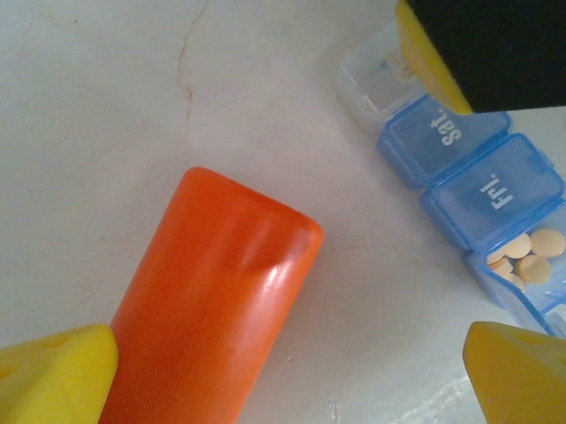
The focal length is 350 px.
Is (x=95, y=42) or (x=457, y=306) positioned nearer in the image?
(x=457, y=306)

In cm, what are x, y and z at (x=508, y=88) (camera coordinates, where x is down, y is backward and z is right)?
(-2.9, -8.1, 5.3)

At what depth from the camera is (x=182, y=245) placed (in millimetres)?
97

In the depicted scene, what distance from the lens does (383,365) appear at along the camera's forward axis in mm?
137

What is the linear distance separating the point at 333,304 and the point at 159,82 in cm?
12.3

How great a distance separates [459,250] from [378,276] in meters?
0.034

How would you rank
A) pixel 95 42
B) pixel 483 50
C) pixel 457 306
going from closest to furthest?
pixel 483 50 → pixel 457 306 → pixel 95 42

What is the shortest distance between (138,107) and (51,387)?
120 millimetres

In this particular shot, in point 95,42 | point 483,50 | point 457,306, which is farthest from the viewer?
point 95,42

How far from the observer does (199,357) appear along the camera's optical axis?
93 mm

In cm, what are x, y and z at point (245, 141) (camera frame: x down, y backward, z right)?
(-3.0, -15.0, -1.6)

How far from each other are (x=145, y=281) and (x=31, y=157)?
0.103 metres

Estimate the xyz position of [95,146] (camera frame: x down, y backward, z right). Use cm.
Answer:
(-2.9, -15.5, -8.4)

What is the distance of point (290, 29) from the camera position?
15.2 cm

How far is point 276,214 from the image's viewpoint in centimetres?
9.6

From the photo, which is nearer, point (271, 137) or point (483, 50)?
point (483, 50)

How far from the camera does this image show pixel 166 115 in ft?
0.504

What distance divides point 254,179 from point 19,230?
10.9 cm

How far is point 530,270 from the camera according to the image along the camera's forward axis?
0.135 metres

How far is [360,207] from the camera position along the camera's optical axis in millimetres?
143

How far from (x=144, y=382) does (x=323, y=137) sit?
10.9 cm

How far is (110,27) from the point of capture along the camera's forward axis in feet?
0.523
